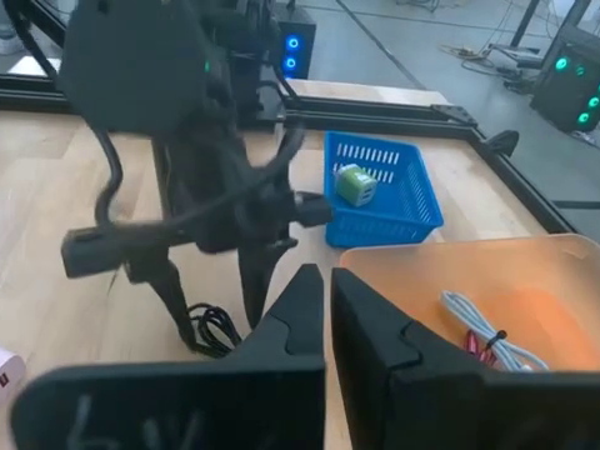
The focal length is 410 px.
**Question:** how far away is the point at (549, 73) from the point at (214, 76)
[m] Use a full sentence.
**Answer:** Measured in 3D, the distance from the point at (214, 76) to the point at (549, 73) is 3.873 m.

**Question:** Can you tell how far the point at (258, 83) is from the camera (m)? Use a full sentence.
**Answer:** Seen from the camera, the point at (258, 83) lies at a depth of 0.554 m.

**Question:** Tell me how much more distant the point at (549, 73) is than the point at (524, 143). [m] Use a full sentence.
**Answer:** Compared with the point at (524, 143), the point at (549, 73) is farther from the lens by 0.446 m.

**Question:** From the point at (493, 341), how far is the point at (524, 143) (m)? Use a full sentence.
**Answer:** The vector from the point at (493, 341) to the point at (524, 143) has a length of 2.938 m.

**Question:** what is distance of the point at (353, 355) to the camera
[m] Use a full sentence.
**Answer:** The point at (353, 355) has a depth from the camera of 0.079 m.

